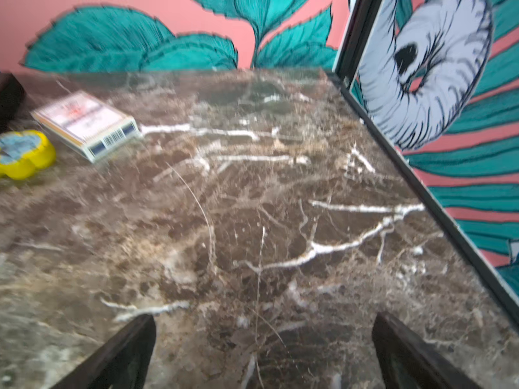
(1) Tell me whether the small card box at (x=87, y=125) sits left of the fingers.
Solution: Yep
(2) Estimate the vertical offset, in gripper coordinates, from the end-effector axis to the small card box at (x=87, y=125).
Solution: Up: 5.1 centimetres
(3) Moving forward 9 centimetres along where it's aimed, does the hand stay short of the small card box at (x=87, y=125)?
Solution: Yep
